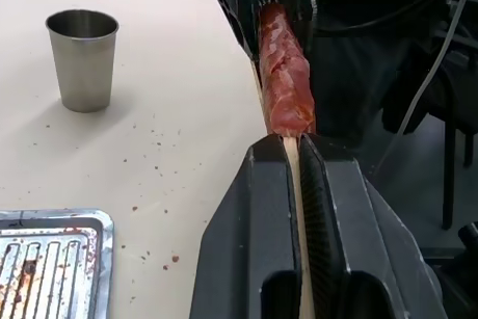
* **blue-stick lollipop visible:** No
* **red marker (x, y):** Not in frame
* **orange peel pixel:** Not in frame
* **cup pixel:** <82, 60>
